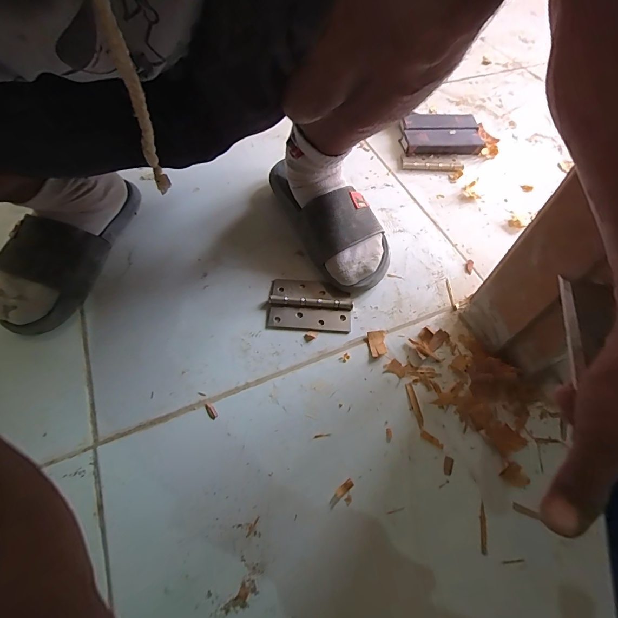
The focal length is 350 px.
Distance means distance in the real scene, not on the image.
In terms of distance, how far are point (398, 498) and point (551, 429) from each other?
0.18 meters

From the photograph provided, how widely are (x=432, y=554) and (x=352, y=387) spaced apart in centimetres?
16.5

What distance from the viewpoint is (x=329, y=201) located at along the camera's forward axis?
442mm

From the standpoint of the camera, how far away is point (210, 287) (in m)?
0.46

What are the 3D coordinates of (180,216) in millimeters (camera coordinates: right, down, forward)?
(-195, -141, 531)

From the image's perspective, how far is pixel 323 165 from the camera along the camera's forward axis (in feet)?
1.34

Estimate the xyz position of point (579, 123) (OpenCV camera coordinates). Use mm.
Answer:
(152, -104, 196)

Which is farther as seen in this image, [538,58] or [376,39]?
[538,58]

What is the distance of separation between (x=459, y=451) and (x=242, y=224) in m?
0.41

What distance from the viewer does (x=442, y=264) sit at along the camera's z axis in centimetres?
49.3

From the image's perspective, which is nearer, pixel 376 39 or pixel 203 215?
pixel 376 39

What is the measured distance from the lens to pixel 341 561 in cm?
30.5

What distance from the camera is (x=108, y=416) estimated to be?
0.36 meters

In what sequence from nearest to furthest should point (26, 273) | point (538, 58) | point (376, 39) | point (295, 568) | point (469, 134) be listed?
1. point (376, 39)
2. point (295, 568)
3. point (26, 273)
4. point (469, 134)
5. point (538, 58)

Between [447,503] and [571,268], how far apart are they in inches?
9.40

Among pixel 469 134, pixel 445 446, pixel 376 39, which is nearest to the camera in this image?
pixel 376 39

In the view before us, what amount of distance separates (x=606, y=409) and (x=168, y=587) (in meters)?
0.34

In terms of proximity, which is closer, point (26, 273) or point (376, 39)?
point (376, 39)

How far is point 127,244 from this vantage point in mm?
481

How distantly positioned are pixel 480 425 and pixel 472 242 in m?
0.28

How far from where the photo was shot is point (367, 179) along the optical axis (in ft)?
1.95

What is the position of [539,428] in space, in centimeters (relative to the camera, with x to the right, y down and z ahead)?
(24.5, 12.7, 37.2)

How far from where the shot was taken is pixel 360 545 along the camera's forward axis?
31.1 cm
